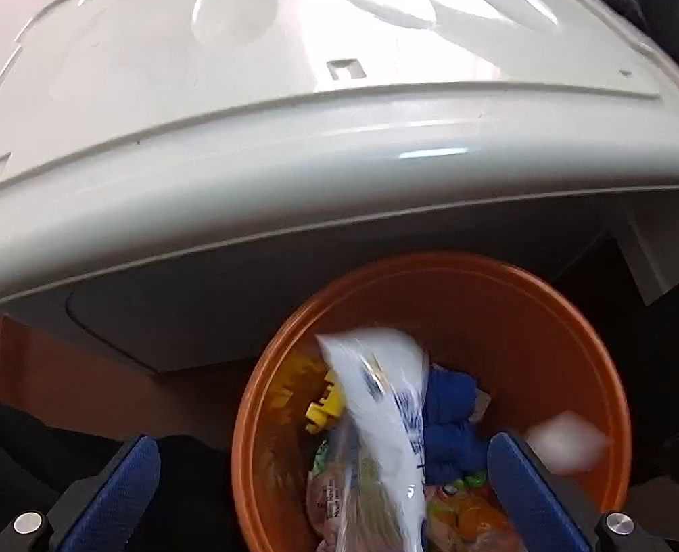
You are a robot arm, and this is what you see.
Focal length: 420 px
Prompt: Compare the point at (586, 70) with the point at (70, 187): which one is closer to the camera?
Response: point at (70, 187)

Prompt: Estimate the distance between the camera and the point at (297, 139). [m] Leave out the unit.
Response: 0.188

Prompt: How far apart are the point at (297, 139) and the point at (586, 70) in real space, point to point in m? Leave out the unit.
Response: 0.221

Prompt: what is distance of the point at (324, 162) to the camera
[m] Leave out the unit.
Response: 0.176

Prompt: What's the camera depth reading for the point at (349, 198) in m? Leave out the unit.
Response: 0.177

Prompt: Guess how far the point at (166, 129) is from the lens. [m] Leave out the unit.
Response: 0.197

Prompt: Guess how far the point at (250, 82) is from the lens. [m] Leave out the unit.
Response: 0.214

